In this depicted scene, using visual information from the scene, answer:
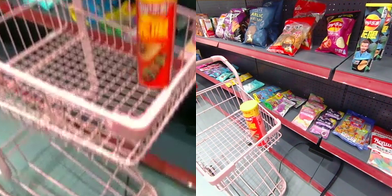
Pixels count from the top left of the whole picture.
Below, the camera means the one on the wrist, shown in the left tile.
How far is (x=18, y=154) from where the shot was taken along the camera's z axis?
3.582 ft

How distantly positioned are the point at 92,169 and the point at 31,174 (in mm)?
241

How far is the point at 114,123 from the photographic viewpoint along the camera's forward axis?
0.322 metres

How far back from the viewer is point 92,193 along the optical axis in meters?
0.979

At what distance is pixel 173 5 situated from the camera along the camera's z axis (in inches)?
17.02

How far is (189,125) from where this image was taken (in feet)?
3.533

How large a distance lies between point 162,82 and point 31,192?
2.299 feet

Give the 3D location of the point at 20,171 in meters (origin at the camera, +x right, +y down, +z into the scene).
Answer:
(-0.307, 0.296, 1.043)

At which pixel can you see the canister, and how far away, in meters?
[155, 24], 0.449 meters

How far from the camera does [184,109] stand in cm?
108.8

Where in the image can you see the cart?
(32, 81)

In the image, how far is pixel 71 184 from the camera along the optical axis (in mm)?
1007

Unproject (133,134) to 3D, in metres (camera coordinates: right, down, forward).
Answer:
(0.044, 0.045, 0.326)

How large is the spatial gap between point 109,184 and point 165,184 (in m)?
0.214

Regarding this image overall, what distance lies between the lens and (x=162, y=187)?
1020 mm
